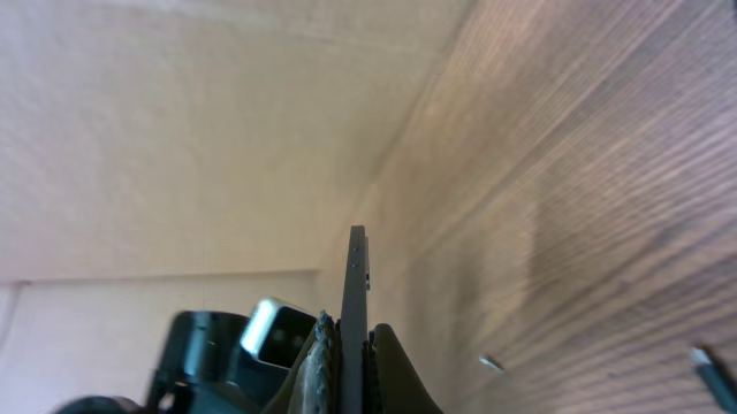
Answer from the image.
closest between the spot at (585, 119) and the spot at (393, 286) = spot at (585, 119)
distant one of the spot at (580, 289), the spot at (90, 358) = spot at (90, 358)
depth at the spot at (486, 350) (centimeters) = 34.3
how much farther the spot at (350, 27) is than the spot at (294, 307) (centimeters) = 8.1
Euclidean the spot at (585, 119)–the spot at (90, 358) (centimeters) = 98.0
